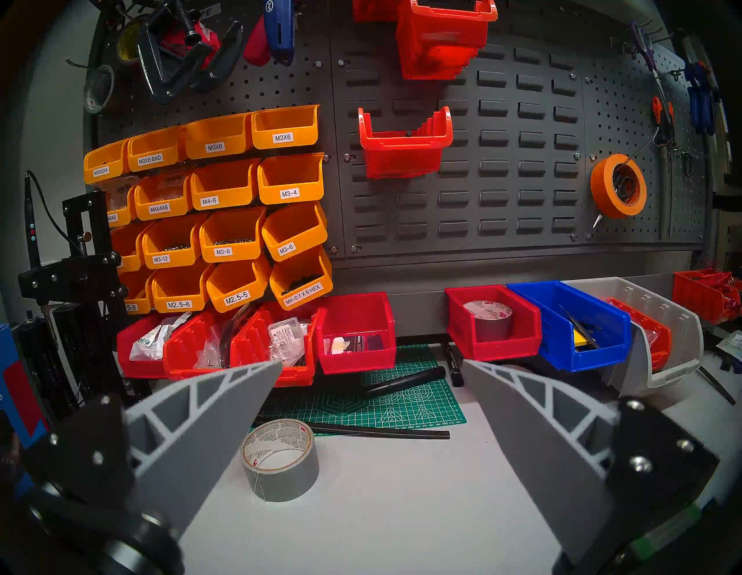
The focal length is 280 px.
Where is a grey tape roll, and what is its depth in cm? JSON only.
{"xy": [279, 454], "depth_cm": 34.5}
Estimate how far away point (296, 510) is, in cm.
27.8
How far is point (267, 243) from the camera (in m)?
0.410
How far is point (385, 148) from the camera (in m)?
0.300
